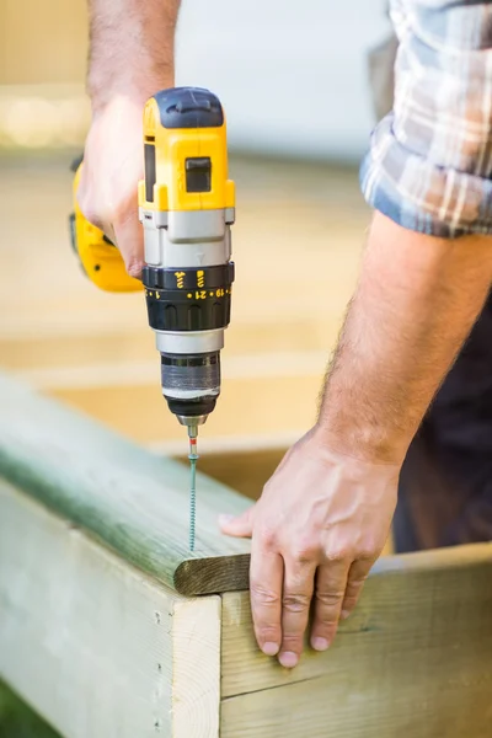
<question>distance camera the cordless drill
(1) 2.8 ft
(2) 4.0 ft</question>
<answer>2</answer>
